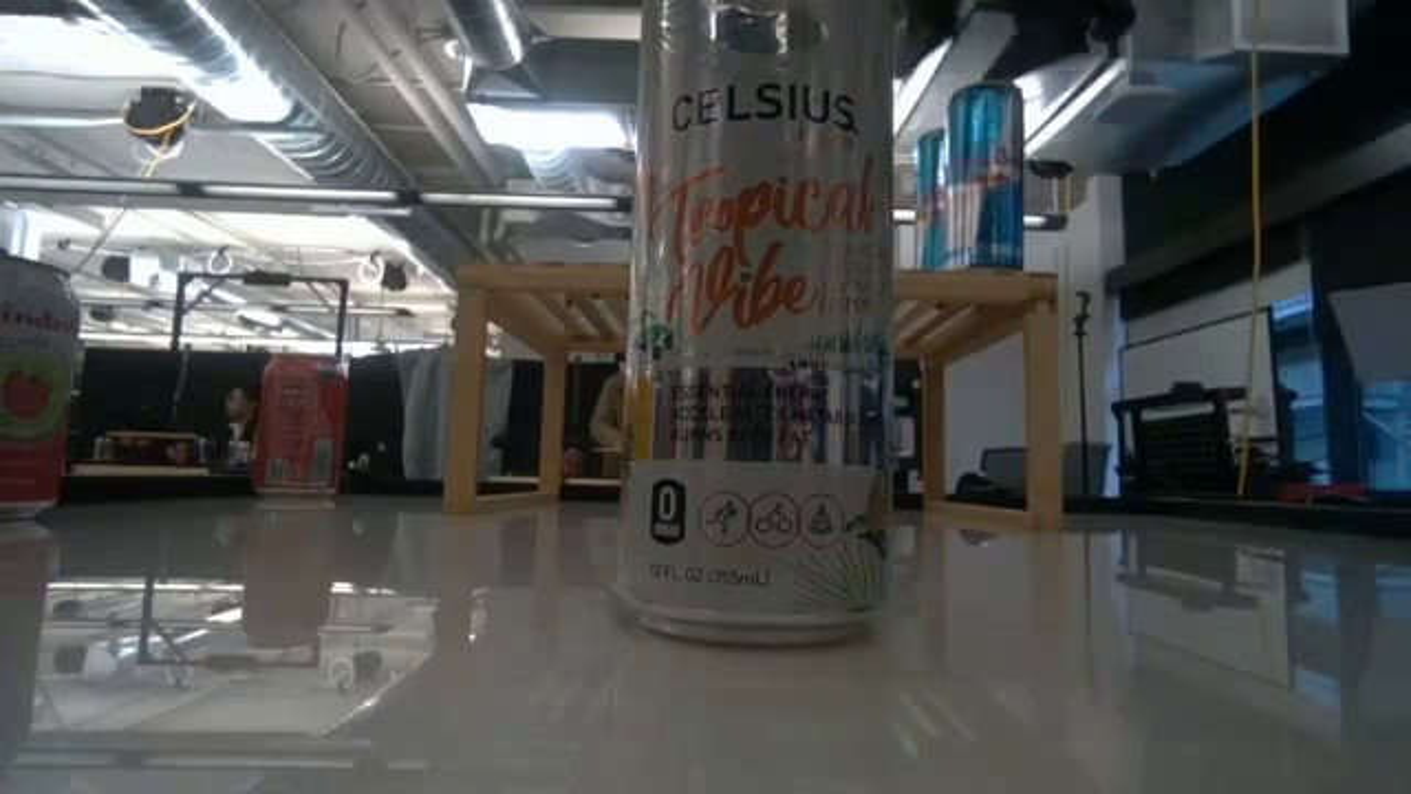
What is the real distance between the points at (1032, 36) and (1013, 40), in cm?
1.8
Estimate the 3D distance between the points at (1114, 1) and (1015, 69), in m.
0.07
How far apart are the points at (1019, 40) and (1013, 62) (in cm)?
1.5
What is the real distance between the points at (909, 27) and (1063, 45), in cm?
10.7
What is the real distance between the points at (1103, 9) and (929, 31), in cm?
11.7
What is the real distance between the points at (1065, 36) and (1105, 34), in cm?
2.5
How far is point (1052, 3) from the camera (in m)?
0.51
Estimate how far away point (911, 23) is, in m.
0.50
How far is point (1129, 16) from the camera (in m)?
0.48
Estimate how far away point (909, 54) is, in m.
0.51
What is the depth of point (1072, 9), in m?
0.49
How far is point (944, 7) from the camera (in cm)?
45.0
